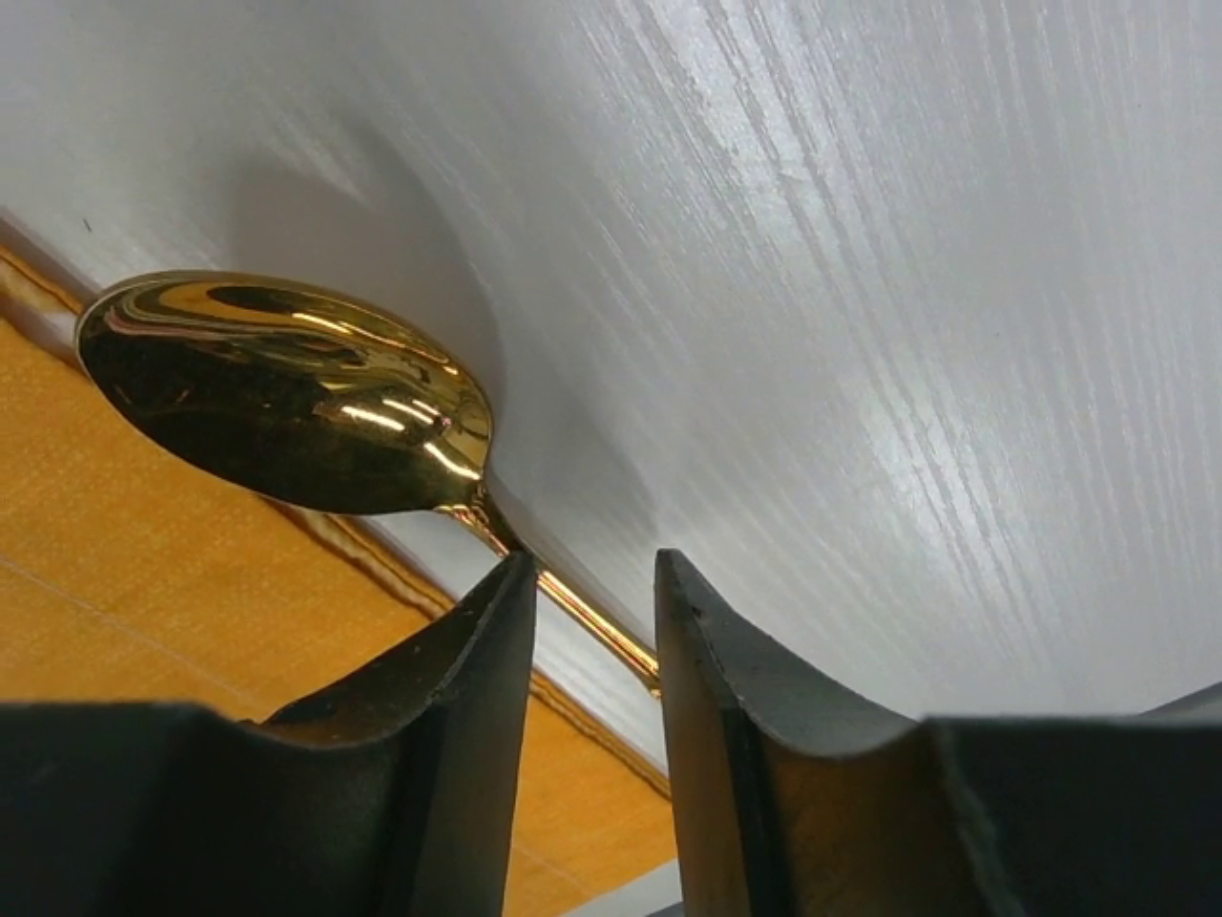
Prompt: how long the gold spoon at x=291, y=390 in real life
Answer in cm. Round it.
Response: 6 cm

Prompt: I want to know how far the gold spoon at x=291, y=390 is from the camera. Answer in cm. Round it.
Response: 10 cm

